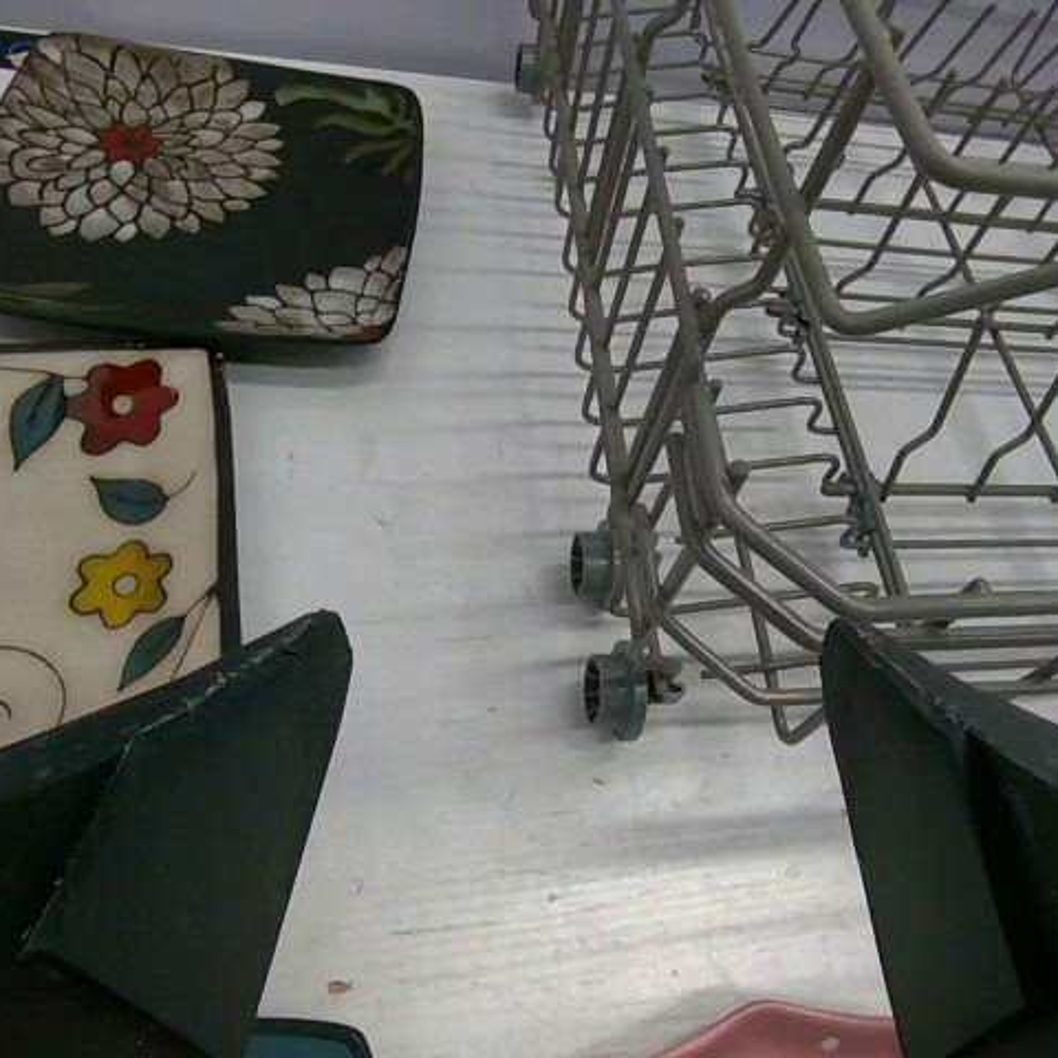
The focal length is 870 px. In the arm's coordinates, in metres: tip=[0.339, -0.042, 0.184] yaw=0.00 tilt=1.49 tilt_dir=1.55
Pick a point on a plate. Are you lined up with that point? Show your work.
Plate: pixel (203, 199)
Going straight down, the gripper lands at: (483, 874)
Offset right in the picture ≈ -0.164 m
Offset up in the picture ≈ 0.298 m
Picture right, in the arm's axes = (cos(yaw), sin(yaw)) = (cos(0.00), sin(0.00)) = (1.000, 0.000)
Picture up, in the arm's axes = (-sin(yaw), cos(yaw)) = (0.000, 1.000)
Move = offset right × picture right + offset up × picture up = -0.164 × (1.000, 0.000) + 0.298 × (0.000, 1.000) = (-0.164, 0.298) m
Goal = tip + move = (0.339, -0.042) + (-0.164, 0.298) = (0.175, 0.256) m
Length of the move = √((-0.164)² + 0.298²) = 0.340 m
Lined up (within 0.02 m)? 0.340 ≥ 0.02, so no
